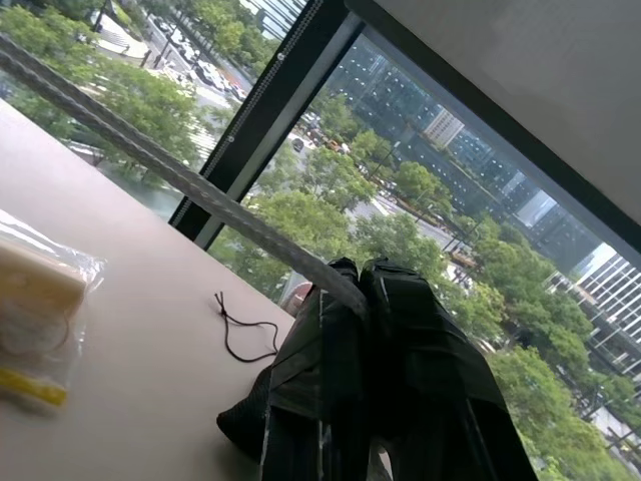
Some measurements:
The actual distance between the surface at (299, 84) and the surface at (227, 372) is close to 23.7 in.
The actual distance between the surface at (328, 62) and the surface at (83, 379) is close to 28.0 in.
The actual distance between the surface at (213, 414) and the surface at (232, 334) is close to 5.1 in.
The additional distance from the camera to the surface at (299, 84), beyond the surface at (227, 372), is 14.0 in.
